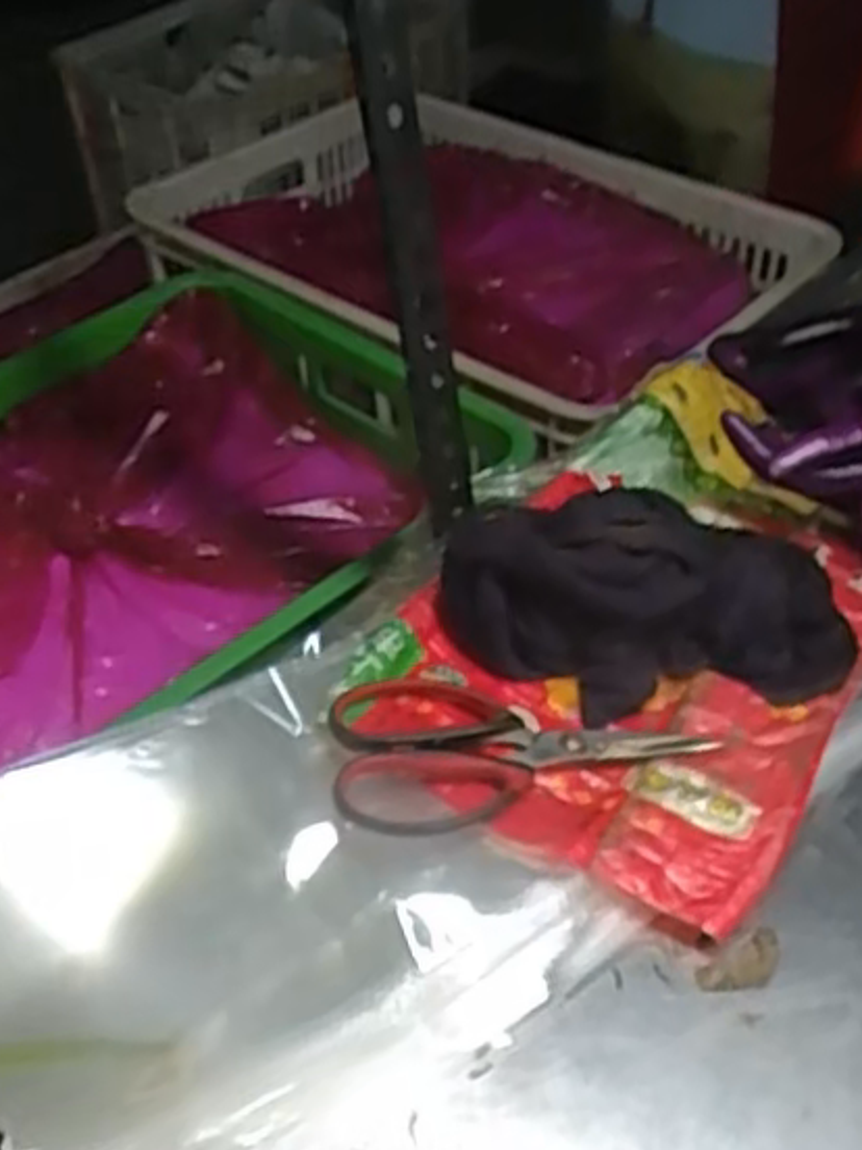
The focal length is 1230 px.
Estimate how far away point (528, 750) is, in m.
0.596
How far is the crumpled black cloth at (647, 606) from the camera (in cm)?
64.9
